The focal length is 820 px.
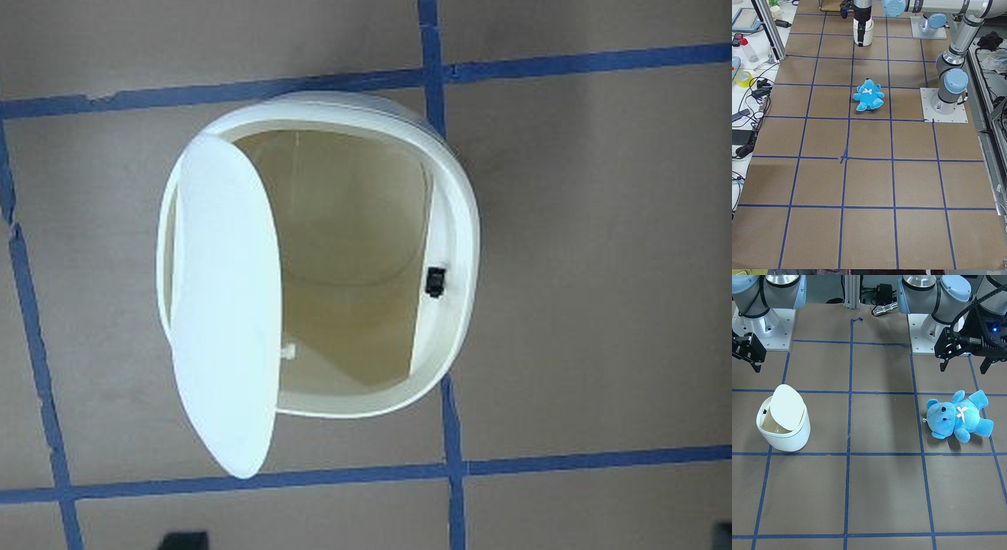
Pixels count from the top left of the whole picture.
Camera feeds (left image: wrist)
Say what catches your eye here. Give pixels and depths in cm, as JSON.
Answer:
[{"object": "small black catch", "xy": [434, 285], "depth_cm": 33.5}]

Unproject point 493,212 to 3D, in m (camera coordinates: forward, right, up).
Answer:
(0.464, 0.072, 0.035)

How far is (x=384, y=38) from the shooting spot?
0.44 meters

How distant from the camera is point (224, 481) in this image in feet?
1.73

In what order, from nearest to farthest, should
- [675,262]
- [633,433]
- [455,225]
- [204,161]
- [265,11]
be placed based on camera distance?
[204,161], [455,225], [265,11], [675,262], [633,433]

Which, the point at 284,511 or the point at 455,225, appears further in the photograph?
the point at 284,511

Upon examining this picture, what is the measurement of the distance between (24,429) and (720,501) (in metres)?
0.44

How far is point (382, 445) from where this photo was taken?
513mm

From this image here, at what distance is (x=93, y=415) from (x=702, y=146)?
1.292ft

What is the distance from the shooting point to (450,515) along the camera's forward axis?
1.726ft

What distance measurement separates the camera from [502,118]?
0.45 meters

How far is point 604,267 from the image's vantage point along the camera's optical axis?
471mm

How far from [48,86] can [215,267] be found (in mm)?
222

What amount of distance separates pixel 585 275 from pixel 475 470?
0.14 metres

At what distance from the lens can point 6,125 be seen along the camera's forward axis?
46.1 cm

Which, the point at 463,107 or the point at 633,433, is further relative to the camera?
the point at 633,433

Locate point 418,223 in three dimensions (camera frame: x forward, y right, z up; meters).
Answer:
(0.458, 0.029, 0.029)

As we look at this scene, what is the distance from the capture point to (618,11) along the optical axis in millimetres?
427
